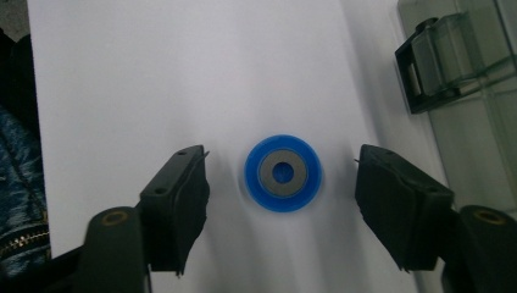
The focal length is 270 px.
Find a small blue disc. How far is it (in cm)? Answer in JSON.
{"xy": [282, 167], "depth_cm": 10.1}
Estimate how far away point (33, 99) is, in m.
0.211
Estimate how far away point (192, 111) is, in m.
0.112
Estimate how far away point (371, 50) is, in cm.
11.3
